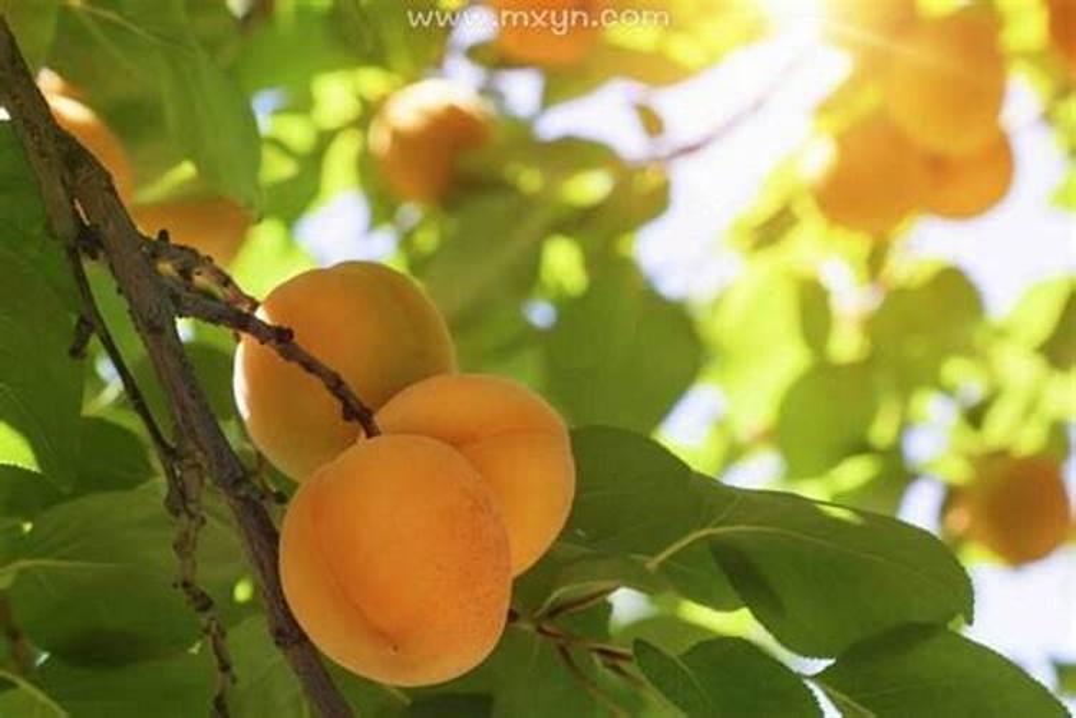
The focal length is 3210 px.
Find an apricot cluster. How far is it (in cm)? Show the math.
Pixel: (403, 486)
Edges: (334, 267), (461, 672)
Size in pixels = √((461 − 334)² + (672 − 267)²) = 424 px
Physical size ≈ 8.2 cm
Distance = focal length × physical size / size in pixels = 3210 × 8.2 / 424 = 62.1 cm
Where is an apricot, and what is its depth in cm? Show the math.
Pixel: (398, 562)
Edges: (355, 444), (441, 679)
Size in pixels = √((441 − 355)² + (679 − 444)²) = 250 px
Physical size ≈ 4.8 cm
Distance = focal length × physical size / size in pixels = 3210 × 4.8 / 250 = 61.6 cm
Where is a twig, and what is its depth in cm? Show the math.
Pixel: (279, 346)
Edges: (171, 283), (380, 431)
Size in pixels = √((380 − 171)² + (431 − 283)²) = 256 px
Physical size ≈ 5.0 cm
Distance = focal length × physical size / size in pixels = 3210 × 5.0 / 256 = 62.7 cm
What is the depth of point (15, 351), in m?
0.666
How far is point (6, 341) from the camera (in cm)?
66.5
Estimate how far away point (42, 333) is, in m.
0.668
